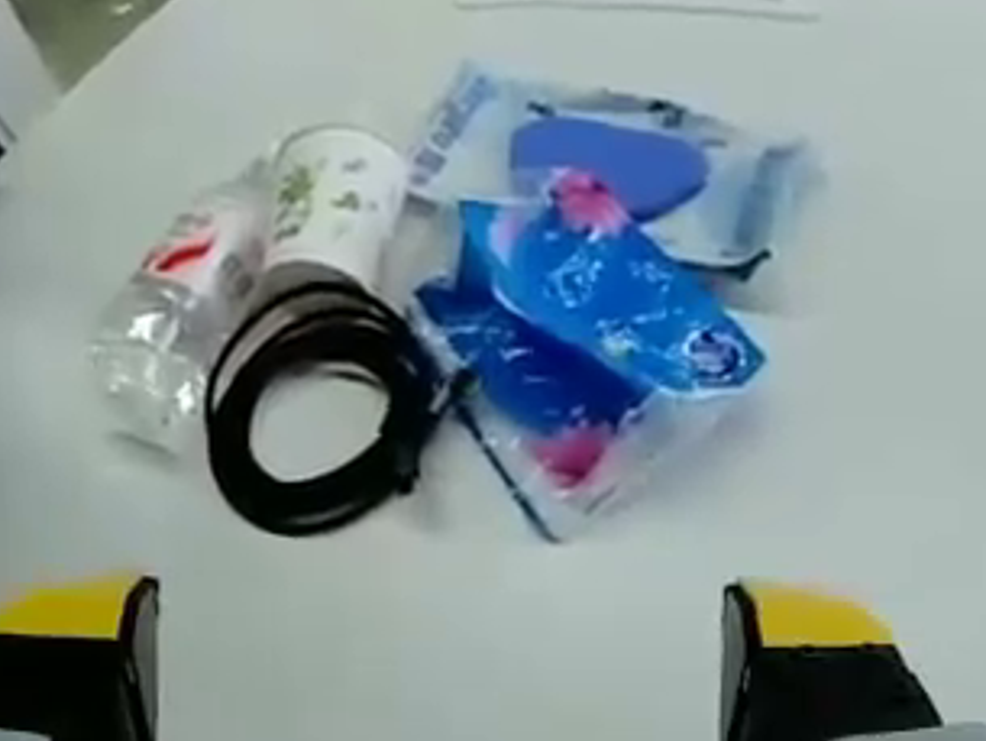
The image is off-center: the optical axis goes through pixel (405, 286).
In the camera's frame, with x forward, y left, z up, what is the (x, y, z) position of the paper cup in cm? (31.4, 4.4, 5.1)
What are the camera-frame x, y, z coordinates of the blue packet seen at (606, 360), in cm? The axes are x forward, y left, z up. (22.8, -5.9, -2.4)
